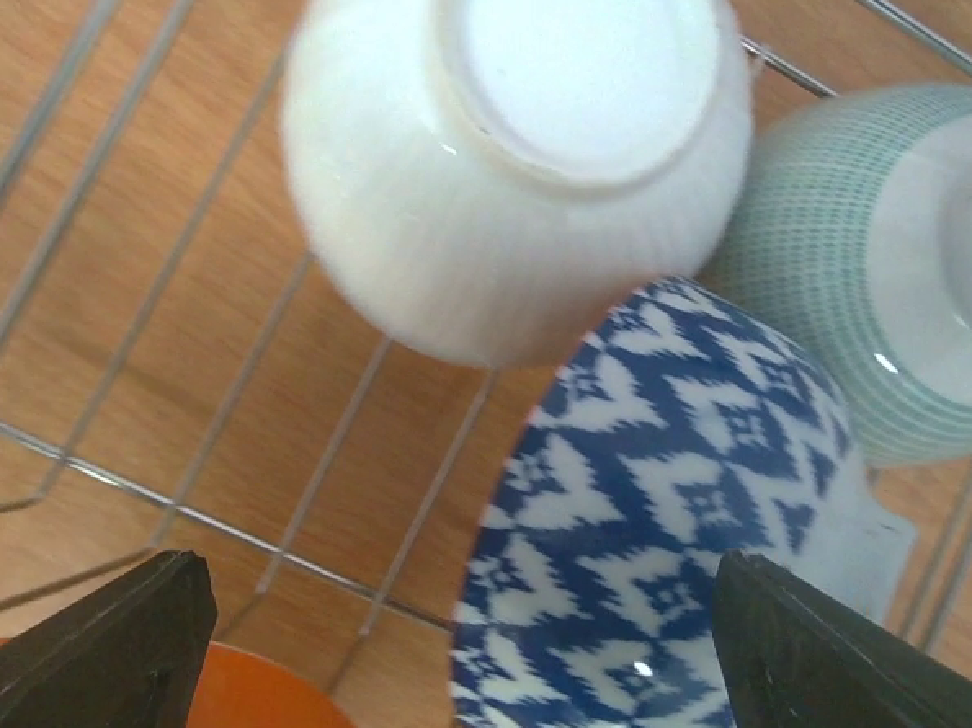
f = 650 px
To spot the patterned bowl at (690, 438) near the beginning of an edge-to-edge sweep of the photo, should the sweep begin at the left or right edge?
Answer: Right.
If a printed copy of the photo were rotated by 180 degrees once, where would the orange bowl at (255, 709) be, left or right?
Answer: Right.
